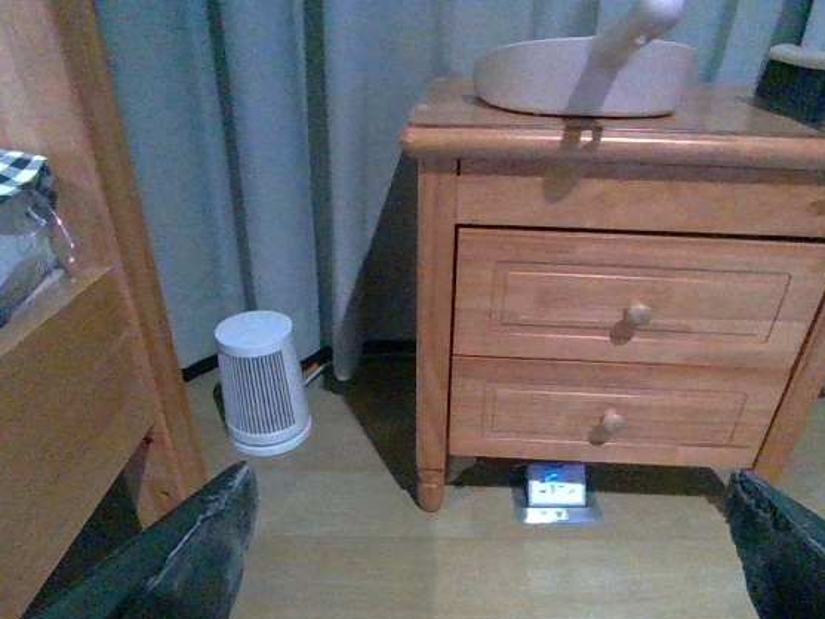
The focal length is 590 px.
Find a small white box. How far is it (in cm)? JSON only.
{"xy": [554, 484], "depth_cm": 79.4}
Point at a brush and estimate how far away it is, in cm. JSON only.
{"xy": [802, 85], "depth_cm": 60.3}
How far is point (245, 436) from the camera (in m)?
0.86
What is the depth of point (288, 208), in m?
0.84
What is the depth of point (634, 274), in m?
0.60
